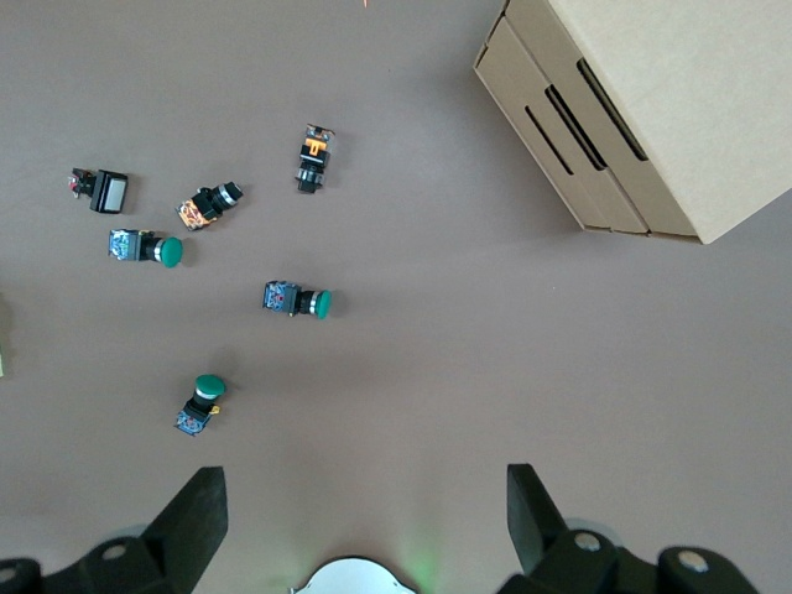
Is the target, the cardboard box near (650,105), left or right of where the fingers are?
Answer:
Right.
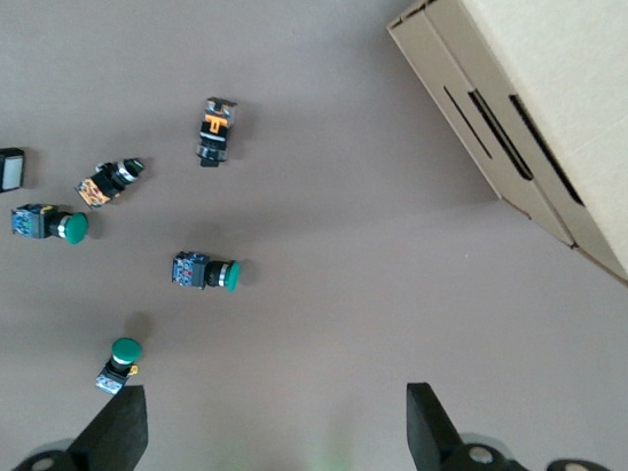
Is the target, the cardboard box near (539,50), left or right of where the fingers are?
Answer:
Right.
